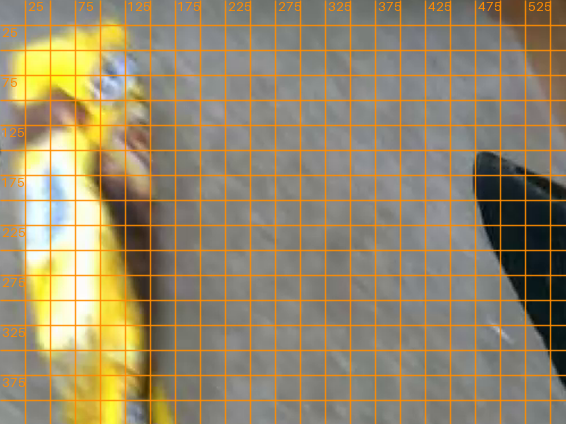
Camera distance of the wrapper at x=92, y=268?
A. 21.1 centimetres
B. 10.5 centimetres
A.
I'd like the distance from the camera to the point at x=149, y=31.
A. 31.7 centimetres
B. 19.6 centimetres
A.
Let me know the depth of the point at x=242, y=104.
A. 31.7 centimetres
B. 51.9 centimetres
A.
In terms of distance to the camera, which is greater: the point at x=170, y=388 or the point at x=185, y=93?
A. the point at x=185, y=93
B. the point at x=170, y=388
A.
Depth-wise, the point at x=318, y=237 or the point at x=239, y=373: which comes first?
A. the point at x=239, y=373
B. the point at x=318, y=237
A.
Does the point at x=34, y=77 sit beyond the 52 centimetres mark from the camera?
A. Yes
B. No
B.
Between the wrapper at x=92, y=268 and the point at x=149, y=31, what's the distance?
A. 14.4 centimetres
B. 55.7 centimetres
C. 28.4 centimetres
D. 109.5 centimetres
A.
